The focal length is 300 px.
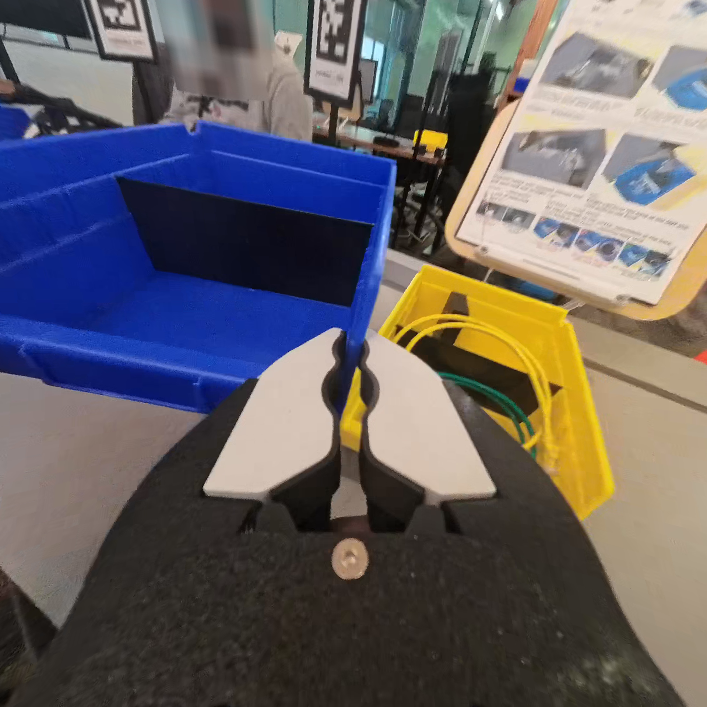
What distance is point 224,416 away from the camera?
0.081 meters

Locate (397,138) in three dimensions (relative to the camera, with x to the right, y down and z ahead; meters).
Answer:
(0.370, -1.821, 2.514)

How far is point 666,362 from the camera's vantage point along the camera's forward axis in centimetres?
55.4

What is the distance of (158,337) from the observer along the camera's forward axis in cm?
20.5

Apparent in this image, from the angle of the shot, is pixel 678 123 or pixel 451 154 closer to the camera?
pixel 678 123

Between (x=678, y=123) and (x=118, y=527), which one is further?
(x=678, y=123)

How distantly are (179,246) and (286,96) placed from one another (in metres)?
1.077

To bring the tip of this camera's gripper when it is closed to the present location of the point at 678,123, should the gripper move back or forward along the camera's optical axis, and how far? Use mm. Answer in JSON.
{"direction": "forward", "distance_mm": 238}

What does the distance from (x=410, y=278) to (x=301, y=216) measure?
1.509 feet

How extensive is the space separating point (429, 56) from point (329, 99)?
17.751 ft

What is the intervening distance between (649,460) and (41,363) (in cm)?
57.5

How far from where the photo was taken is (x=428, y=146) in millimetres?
2193

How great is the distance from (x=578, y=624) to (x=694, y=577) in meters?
0.406

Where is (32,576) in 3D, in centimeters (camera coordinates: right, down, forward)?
(-22.5, 15.6, 20.8)

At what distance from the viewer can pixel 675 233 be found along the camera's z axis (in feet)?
1.278

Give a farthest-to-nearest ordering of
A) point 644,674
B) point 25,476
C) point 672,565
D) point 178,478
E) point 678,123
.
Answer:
1. point 678,123
2. point 672,565
3. point 25,476
4. point 178,478
5. point 644,674

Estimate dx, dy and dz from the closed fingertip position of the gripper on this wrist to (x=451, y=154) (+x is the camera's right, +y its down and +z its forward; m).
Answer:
(0.528, -1.066, 1.456)

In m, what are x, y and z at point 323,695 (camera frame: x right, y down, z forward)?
(-0.004, 0.042, 0.037)

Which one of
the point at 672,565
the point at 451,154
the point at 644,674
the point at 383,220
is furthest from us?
the point at 451,154

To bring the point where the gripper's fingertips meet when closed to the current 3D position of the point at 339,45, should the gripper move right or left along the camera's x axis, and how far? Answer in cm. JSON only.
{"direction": "left", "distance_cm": 3.8}

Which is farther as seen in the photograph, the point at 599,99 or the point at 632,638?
the point at 599,99

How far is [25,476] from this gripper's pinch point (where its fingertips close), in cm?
32.0

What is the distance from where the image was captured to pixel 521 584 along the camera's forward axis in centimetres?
4.7

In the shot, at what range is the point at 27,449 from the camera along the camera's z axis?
0.269 metres

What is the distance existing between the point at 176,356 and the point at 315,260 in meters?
0.143

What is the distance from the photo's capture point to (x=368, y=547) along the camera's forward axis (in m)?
0.051

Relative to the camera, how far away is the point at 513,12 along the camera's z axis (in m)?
4.232
